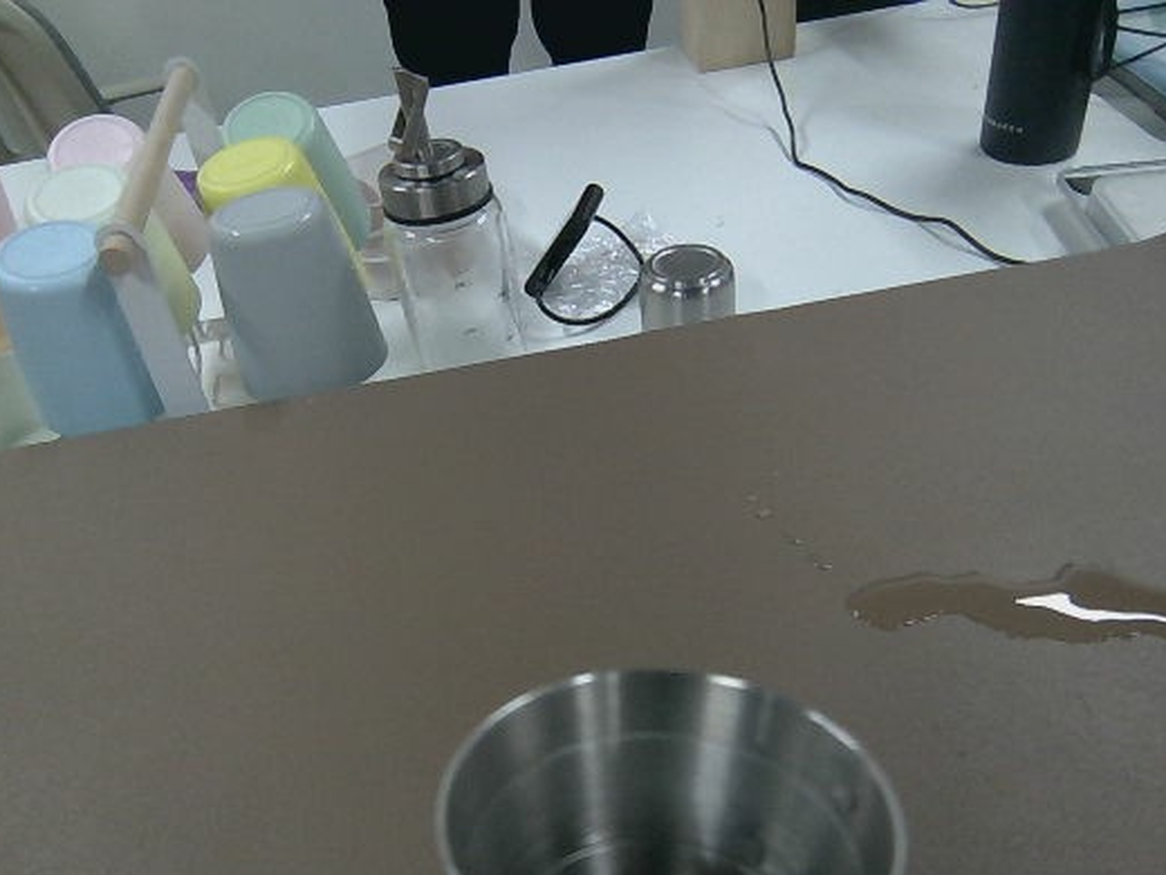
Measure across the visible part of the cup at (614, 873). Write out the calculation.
Real size ~ 7.9 cm
Opposite edges: (447, 873), (902, 873)
Apparent size = 902 - 447 = 455 px
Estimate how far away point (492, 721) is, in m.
0.207
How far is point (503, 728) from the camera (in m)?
0.207
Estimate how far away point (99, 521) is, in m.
0.414
